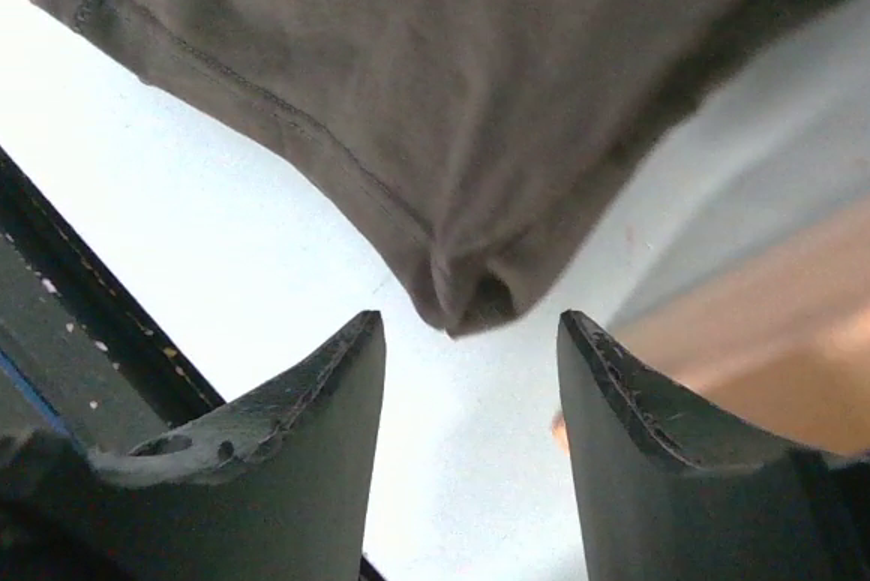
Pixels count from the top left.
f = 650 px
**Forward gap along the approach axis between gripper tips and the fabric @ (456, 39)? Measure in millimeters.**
Around 78 millimeters forward.

